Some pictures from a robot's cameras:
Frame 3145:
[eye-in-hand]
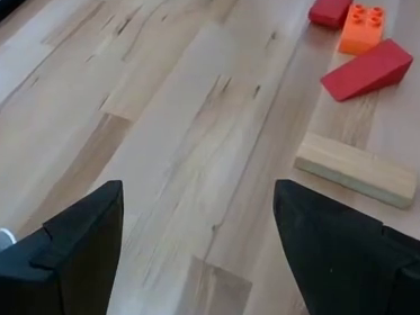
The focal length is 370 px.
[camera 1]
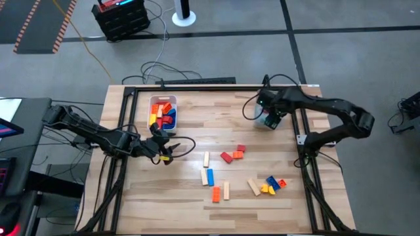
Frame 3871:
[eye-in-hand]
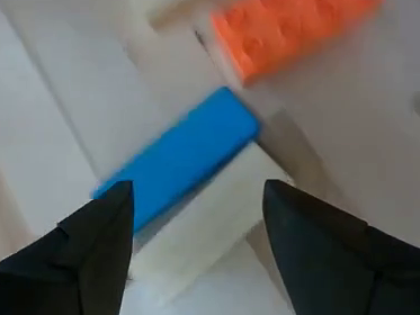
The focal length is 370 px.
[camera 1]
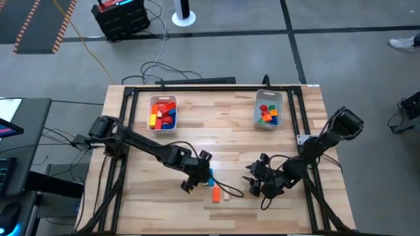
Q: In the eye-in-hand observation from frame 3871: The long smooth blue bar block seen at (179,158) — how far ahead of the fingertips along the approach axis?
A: 0.046 m.
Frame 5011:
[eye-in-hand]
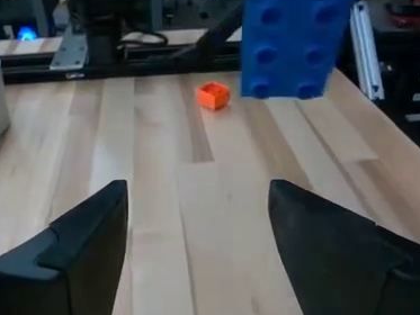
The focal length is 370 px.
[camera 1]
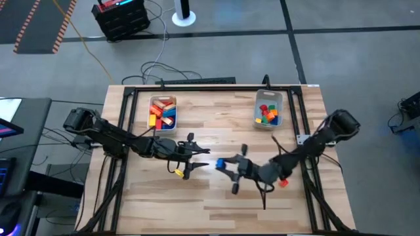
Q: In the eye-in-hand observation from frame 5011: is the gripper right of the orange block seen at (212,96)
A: No.
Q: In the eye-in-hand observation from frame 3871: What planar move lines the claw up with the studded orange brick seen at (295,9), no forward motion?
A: 0.043 m to the right / 0.053 m up.
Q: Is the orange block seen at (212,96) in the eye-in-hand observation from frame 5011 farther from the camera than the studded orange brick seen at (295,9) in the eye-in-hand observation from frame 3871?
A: Yes.
